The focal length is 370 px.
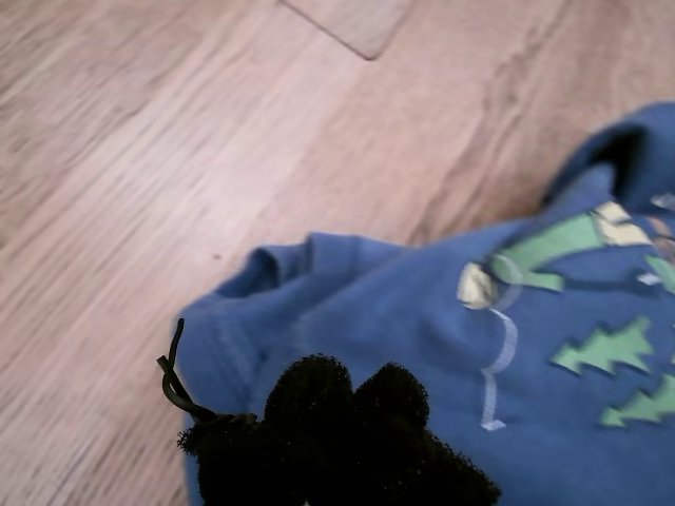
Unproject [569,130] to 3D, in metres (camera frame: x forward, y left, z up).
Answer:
(0.209, -0.131, 0.068)

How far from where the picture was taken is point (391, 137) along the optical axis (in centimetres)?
17.5

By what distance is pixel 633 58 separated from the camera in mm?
246

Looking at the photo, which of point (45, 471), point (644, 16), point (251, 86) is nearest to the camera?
point (45, 471)

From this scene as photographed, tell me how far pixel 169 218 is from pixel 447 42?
174 mm

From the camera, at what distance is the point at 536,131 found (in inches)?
7.95

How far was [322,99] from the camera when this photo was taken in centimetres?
17.1

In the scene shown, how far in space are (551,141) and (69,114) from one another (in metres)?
0.229

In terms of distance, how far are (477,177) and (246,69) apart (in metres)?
0.121

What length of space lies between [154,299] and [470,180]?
0.149 metres

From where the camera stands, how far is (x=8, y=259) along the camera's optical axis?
11.8 centimetres

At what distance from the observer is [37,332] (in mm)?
115

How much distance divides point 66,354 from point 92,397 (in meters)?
0.016

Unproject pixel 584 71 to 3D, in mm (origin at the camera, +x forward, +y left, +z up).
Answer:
(228, -153, 111)

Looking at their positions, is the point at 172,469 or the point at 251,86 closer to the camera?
the point at 172,469

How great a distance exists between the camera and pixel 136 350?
0.121 m

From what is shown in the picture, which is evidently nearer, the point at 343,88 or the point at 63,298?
the point at 63,298

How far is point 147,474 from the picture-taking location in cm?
11.2

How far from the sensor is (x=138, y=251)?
0.427ft

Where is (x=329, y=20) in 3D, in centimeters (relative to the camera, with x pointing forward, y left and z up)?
(18.5, 0.5, 11.6)

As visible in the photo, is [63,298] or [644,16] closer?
[63,298]

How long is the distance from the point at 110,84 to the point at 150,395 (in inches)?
4.69

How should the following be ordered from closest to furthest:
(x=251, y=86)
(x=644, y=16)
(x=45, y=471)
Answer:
(x=45, y=471) < (x=251, y=86) < (x=644, y=16)
